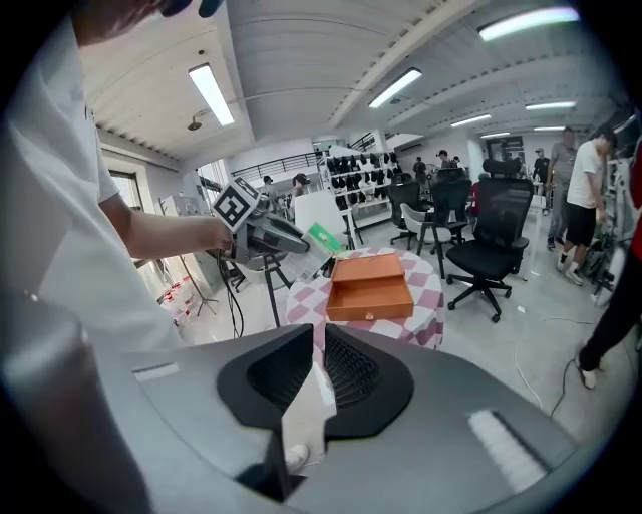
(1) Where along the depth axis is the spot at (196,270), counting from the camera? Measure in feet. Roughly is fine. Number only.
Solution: 7
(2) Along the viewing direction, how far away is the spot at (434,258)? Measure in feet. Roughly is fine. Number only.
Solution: 6
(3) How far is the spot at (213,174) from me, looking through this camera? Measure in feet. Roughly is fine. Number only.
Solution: 14
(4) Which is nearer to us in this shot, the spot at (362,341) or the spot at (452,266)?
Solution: spot at (362,341)
